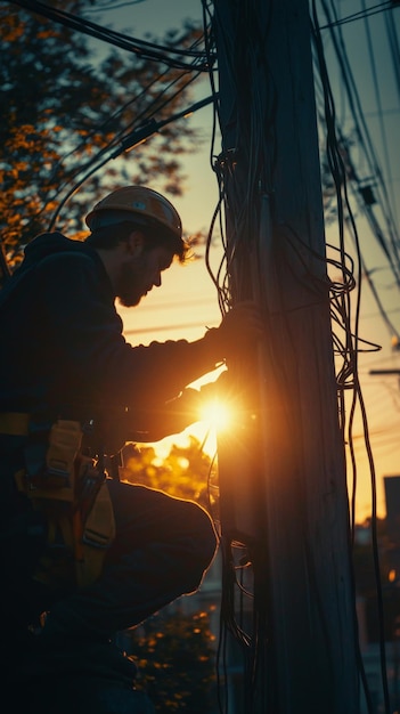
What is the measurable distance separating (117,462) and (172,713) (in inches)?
397

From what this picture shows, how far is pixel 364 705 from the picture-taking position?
38.2 meters

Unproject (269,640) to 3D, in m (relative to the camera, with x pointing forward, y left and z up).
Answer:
(4.45, -0.28, -1.13)

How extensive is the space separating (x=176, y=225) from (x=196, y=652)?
11.5 m

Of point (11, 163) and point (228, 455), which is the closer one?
point (228, 455)

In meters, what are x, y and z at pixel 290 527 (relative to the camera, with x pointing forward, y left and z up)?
(4.44, -0.36, -0.68)

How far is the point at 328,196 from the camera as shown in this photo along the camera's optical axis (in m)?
12.7

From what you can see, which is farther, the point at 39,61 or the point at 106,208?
the point at 39,61

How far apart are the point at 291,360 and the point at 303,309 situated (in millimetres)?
231

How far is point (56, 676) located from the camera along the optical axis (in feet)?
13.6

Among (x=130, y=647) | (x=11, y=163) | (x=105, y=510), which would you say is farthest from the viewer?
(x=130, y=647)

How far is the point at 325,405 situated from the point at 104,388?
0.93 metres

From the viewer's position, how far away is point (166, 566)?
170 inches

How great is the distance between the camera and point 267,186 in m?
4.75

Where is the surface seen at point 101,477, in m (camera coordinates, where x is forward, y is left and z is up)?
(4.22, 0.37, -0.45)

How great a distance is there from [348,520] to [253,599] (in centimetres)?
51

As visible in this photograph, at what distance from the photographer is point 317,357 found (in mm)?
4609

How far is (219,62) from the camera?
16.8 feet

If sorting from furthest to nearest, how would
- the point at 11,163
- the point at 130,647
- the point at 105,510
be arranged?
the point at 130,647
the point at 11,163
the point at 105,510

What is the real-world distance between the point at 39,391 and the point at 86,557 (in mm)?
647

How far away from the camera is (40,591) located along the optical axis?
4.15 metres

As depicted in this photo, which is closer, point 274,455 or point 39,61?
point 274,455

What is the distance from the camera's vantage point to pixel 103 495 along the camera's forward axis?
420cm
